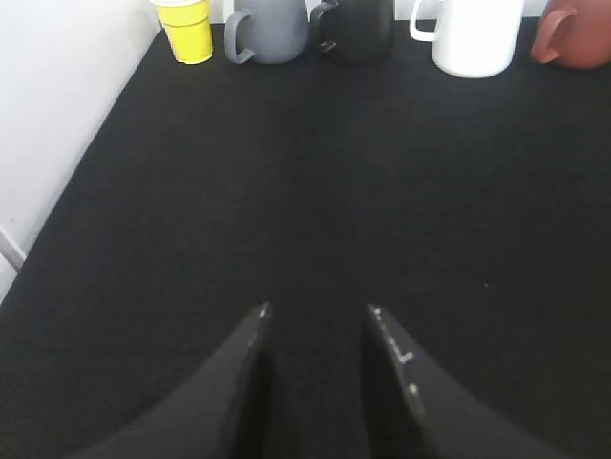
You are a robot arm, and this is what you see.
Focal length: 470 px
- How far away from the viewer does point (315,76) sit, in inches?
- 20.5 inches
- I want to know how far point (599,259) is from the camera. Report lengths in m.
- 0.334 meters
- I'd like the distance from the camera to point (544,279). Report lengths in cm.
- 32.4 centimeters
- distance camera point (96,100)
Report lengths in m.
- 0.494 meters
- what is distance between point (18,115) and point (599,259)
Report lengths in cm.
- 46.0 centimeters
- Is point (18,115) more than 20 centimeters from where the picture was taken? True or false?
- true
